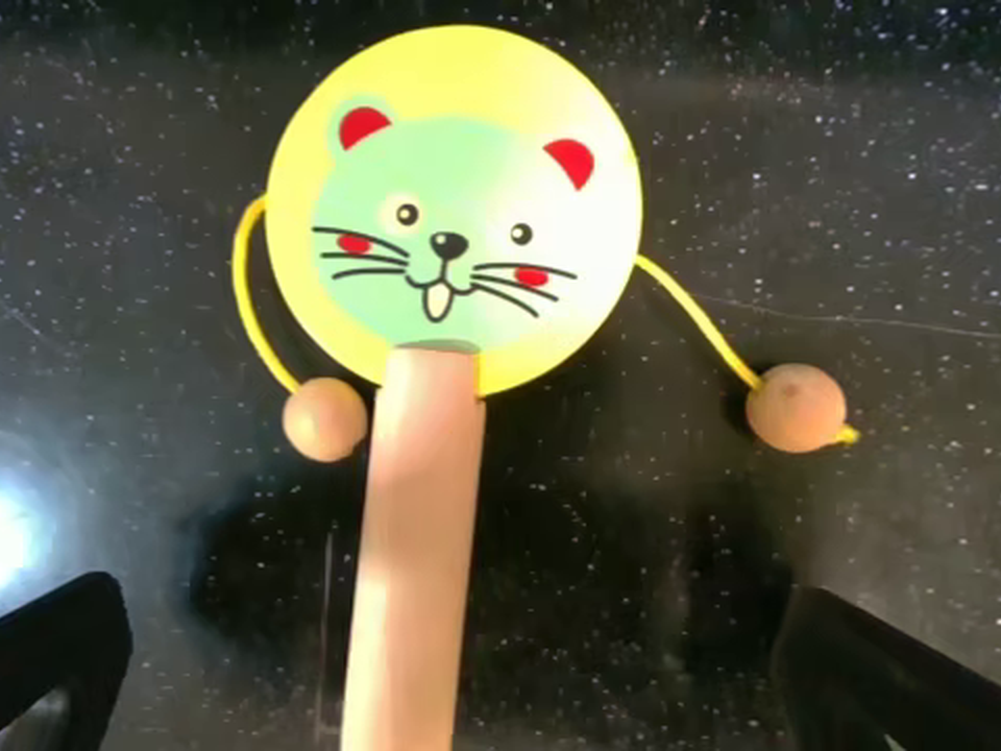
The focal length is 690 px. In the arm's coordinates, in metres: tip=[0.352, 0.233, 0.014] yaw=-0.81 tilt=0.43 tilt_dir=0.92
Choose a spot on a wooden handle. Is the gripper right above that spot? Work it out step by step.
Wooden handle: pixel (418, 564)
Spot straight below the gripper: (455, 591)
Gap right in the picture ~ -0.003 m
Gap up in the picture ~ 0.010 m
Picture right, in the arm's axes = (cos(yaw), sin(yaw)) = (cos(-0.81), sin(-0.81)) = (0.689, -0.724)
Picture up, in the arm's axes = (-sin(yaw), cos(yaw)) = (0.724, 0.689)
Move = gap right * picture right + gap up * picture up = -0.003 * (0.689, -0.724) + 0.010 * (0.724, 0.689) = (0.005, 0.009) m
Target = tip + move = (0.352, 0.233) + (0.005, 0.009) = (0.357, 0.242) m
Distance to move = sqrt(0.005**2 + 0.009**2) = 0.010 m
Lined up (within 0.02 m)? 0.010 < 0.02, so yes
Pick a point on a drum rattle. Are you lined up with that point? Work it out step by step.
Drum rattle: pixel (453, 209)
Spot straight below the gripper: (455, 591)
Gap right in the picture ~ 0.000 m
Gap up in the picture ~ 0.052 m
Picture right, in the arm's axes = (cos(yaw), sin(yaw)) = (cos(-0.81), sin(-0.81)) = (0.689, -0.724)
Picture up, in the arm's axes = (-sin(yaw), cos(yaw)) = (0.724, 0.689)
Move = gap right * picture right + gap up * picture up = 0.000 * (0.689, -0.724) + 0.052 * (0.724, 0.689) = (0.038, 0.036) m
Target = tip + move = (0.352, 0.233) + (0.038, 0.036) = (0.390, 0.269) m
Distance to move = sqrt(0.038**2 + 0.036**2) = 0.052 m
Lined up (within 0.02 m)? 0.052 >= 0.02, so no
